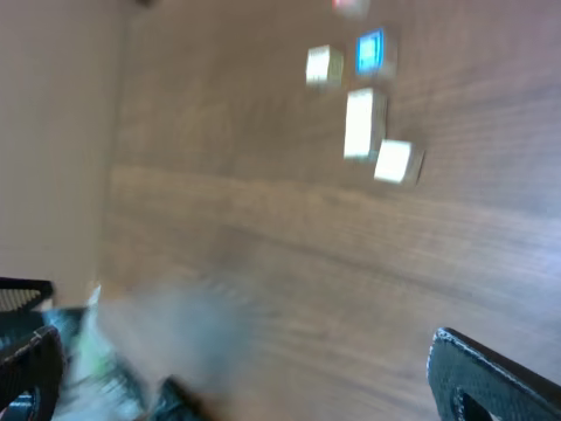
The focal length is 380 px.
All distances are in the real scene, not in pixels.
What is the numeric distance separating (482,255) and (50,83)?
91.5cm

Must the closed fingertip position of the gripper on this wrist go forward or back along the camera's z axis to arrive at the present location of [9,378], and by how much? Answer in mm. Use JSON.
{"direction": "back", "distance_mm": 25}

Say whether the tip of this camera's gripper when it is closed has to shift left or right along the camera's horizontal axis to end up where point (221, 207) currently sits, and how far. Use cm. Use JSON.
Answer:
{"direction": "left", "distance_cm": 8.4}

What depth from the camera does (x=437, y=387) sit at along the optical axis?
0.314ft

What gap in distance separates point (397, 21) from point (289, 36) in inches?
6.29

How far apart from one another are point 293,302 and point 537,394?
1.357 feet

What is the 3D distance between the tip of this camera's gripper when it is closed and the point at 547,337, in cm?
29.4

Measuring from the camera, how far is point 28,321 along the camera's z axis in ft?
0.94

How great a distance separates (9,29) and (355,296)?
0.89 metres

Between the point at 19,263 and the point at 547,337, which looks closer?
the point at 547,337

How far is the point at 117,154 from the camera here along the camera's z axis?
904 mm

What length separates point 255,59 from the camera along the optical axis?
56.0cm

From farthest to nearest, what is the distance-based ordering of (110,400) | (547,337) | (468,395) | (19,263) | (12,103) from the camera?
1. (19,263)
2. (12,103)
3. (110,400)
4. (547,337)
5. (468,395)

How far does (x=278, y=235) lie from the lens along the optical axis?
1.630 feet

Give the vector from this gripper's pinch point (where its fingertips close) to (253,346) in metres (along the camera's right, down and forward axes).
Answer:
(-0.029, 0.151, 0.421)

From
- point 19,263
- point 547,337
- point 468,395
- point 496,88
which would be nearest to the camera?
point 468,395

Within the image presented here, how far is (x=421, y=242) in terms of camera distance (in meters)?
0.37

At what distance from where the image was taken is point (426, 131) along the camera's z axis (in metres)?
0.37

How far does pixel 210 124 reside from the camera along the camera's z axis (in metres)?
0.63

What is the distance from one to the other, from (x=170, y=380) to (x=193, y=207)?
0.993 feet

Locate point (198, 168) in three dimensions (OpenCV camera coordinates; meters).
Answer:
(-0.143, -0.072, 0.645)

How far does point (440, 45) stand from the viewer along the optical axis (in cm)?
36.9

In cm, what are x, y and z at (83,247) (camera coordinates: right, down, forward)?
(-50.3, 9.4, 92.3)

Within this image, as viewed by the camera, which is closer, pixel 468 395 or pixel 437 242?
pixel 468 395

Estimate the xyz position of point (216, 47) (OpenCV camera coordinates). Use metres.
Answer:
(-0.109, -0.277, 0.634)

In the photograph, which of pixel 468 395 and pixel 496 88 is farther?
pixel 496 88

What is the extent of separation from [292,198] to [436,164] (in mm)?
179
